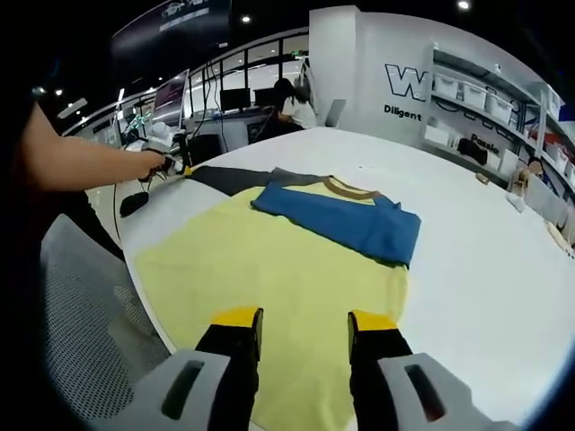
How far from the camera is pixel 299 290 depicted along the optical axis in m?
0.213

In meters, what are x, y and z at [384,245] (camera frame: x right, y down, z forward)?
(0.126, 0.031, 0.256)

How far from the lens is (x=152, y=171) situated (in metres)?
0.343

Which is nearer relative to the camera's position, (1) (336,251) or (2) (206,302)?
(2) (206,302)

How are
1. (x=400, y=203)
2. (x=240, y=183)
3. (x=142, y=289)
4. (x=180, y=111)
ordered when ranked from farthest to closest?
1. (x=180, y=111)
2. (x=240, y=183)
3. (x=400, y=203)
4. (x=142, y=289)

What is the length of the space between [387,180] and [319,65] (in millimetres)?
2487

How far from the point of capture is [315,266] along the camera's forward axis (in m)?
0.242

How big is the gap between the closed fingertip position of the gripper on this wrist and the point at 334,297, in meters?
0.087

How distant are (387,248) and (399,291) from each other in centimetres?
7.0

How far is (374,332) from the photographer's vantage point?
81mm

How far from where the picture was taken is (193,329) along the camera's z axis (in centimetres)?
16.4

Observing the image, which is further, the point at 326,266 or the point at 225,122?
the point at 225,122

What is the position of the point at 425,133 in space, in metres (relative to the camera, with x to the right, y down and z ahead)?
(1.308, -0.940, 1.468)

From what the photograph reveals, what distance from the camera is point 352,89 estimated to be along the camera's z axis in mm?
1913

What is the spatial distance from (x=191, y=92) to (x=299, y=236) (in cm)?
669.4

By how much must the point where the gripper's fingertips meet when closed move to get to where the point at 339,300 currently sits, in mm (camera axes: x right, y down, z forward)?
(35, 31, 74)

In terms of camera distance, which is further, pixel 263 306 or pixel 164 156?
pixel 164 156

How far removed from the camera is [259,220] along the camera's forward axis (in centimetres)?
31.8

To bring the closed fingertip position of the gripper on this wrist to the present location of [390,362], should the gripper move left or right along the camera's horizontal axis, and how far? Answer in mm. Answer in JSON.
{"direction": "right", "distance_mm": 24}

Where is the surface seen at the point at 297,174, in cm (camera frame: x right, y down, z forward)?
(-0.1, -12.3, 45.6)

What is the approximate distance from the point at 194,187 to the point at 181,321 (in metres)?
0.367

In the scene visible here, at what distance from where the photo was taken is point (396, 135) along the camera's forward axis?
2.133m

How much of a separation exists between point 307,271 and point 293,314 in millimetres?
62

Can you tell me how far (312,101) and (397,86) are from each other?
1.201 meters

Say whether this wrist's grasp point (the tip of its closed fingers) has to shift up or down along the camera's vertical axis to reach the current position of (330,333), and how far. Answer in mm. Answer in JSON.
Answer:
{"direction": "down", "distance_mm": 56}

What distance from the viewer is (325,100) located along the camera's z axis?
215.3cm

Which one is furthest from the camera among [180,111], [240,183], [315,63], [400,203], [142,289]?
[315,63]
